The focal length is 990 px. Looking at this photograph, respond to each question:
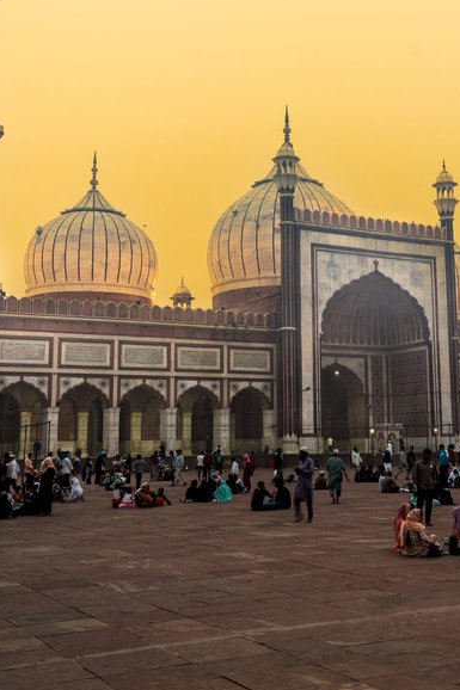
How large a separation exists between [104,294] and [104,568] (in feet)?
108

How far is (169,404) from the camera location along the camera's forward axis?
37.6 metres

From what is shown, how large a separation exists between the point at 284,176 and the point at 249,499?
70.4 ft

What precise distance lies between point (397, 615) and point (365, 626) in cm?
45

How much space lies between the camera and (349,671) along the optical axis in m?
5.53

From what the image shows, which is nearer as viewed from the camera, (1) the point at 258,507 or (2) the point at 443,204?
(1) the point at 258,507

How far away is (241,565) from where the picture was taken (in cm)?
1018

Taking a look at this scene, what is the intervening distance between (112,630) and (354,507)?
11596 mm

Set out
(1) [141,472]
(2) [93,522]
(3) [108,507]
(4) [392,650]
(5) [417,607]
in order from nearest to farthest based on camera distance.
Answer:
(4) [392,650] < (5) [417,607] < (2) [93,522] < (3) [108,507] < (1) [141,472]

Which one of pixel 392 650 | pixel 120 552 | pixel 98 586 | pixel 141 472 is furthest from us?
pixel 141 472

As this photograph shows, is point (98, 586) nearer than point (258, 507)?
Yes

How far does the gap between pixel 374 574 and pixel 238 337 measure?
29711 millimetres

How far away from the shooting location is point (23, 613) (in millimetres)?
7811

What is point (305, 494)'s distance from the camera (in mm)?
14996

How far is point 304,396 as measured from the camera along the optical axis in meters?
37.4

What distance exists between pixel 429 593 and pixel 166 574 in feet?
8.98

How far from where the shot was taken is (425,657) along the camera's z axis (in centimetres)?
580

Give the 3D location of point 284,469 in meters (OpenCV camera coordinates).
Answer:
(2.06, 4.60, 36.75)

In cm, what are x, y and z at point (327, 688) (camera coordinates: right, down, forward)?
(51, 177, 519)

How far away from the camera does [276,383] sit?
127 ft

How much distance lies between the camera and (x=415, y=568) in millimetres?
9646

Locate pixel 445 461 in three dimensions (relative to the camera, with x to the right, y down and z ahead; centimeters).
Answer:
(597, 323, 2723)

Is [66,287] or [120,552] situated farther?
[66,287]
